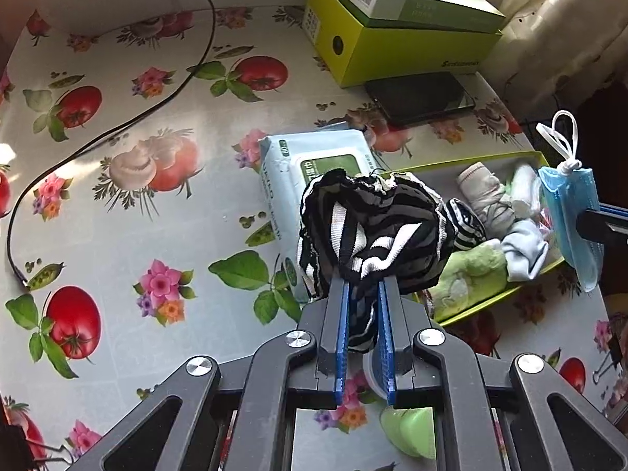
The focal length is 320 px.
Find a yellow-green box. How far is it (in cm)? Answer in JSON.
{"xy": [357, 52], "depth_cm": 35.0}
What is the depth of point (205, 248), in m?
0.257
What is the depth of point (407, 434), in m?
0.181
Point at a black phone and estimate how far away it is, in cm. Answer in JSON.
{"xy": [409, 99], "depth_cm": 41.1}
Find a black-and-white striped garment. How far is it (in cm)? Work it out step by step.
Location: (368, 229)
Opposite edges: (309, 185), (414, 291)
Span in pixels = √((414 - 309)² + (291 - 185)²) = 149 px
True span ≈ 5.9 cm
Depth = focal length · true span / span in pixels = 320 · 5.9 / 149 = 12.7 cm
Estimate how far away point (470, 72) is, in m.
0.509
